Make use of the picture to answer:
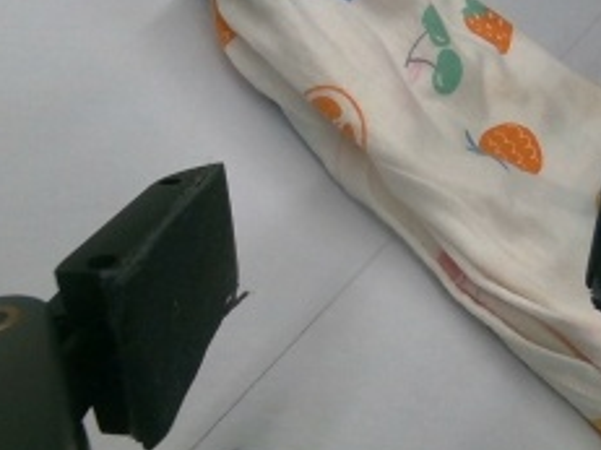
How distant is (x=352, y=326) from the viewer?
16.4cm

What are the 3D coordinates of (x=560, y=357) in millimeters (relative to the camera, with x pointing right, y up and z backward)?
(79, -40, -161)

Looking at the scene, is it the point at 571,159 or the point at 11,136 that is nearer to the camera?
the point at 11,136

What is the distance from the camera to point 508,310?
167mm

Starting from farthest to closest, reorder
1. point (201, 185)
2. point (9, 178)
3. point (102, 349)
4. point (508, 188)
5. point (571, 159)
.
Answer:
point (571, 159) > point (508, 188) > point (9, 178) > point (201, 185) > point (102, 349)

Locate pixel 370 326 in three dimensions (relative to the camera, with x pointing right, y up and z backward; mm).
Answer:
(21, -30, -165)

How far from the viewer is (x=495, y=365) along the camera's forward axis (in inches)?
6.52

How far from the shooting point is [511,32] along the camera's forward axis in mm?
245

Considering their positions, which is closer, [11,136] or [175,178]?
[175,178]

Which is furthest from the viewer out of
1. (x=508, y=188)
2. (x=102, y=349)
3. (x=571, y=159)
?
(x=571, y=159)

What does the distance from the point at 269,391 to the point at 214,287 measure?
5.6cm

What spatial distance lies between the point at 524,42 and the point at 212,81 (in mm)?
142

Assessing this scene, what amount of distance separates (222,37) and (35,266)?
0.10m

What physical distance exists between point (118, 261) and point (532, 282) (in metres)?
0.13

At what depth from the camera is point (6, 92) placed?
0.601 feet

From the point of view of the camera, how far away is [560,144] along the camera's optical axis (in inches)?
8.69

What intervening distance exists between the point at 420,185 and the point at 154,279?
107 millimetres

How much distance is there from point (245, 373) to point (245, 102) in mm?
95

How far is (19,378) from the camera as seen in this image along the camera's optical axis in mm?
67

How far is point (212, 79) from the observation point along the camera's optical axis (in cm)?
20.2

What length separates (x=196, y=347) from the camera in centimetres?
9.7

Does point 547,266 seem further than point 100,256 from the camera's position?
Yes

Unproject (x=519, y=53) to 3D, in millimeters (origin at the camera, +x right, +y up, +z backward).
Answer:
(97, 76, -243)
